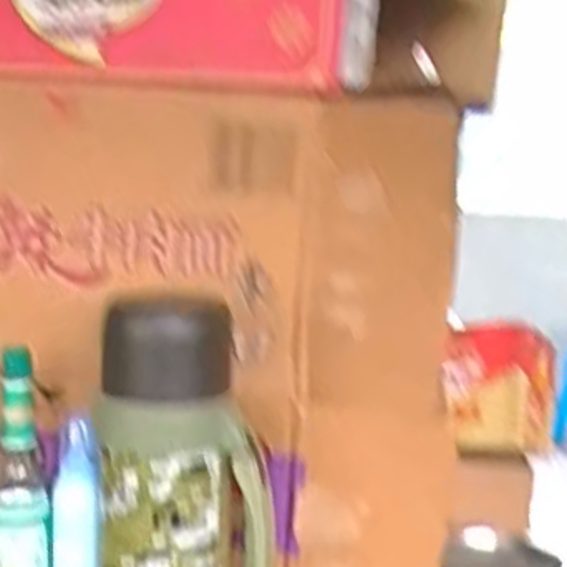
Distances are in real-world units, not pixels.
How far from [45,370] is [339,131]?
27.5cm

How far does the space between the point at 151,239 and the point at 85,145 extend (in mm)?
110

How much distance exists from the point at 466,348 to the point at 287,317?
4.532 feet

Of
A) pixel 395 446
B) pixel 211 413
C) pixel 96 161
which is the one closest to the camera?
pixel 211 413

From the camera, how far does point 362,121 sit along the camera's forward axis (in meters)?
0.706

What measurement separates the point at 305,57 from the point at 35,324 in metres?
0.272

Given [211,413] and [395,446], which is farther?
[395,446]

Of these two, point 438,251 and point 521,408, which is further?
point 521,408

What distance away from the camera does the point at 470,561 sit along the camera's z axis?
5.858ft

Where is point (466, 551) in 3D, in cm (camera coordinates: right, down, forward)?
(31.3, 45.6, 180.1)

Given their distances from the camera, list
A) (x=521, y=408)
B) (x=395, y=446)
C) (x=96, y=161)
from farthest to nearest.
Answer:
(x=521, y=408)
(x=96, y=161)
(x=395, y=446)

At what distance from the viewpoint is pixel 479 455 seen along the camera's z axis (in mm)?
2027

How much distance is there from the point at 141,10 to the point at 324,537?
0.390 metres

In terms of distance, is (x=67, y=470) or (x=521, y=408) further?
(x=521, y=408)

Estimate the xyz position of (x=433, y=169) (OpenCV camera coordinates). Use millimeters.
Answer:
(94, -70, 687)

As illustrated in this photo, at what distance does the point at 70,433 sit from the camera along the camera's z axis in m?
0.732

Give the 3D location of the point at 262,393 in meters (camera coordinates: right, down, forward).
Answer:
(-0.015, 0.080, 0.770)

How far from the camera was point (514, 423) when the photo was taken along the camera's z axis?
1.967 metres

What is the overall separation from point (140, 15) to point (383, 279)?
251 millimetres

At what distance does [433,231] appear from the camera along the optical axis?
0.697 meters

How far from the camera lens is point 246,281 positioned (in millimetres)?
743

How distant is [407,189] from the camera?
2.284 ft

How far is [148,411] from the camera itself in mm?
683
